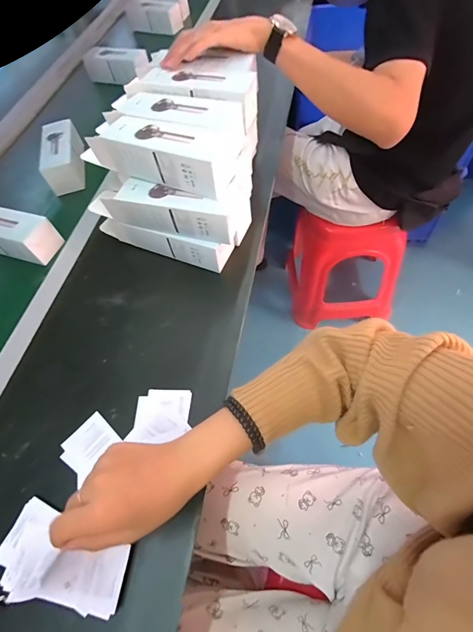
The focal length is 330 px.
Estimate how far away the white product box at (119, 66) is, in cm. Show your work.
Edge pixels: (83, 59), (148, 63)
Physical span ≈ 17.4 cm
Span in the image = √((148 - 83)² + (63 - 59)²) = 65 px
Distance = focal length · physical span / span in the image = 330 · 17.4 / 65 = 88.3 cm
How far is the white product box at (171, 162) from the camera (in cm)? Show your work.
Edge pixels: (86, 138), (231, 180)
Physical span ≈ 20.3 cm
Span in the image = √((231 - 86)² + (180 - 138)²) = 151 px
Distance = focal length · physical span / span in the image = 330 · 20.3 / 151 = 44.4 cm
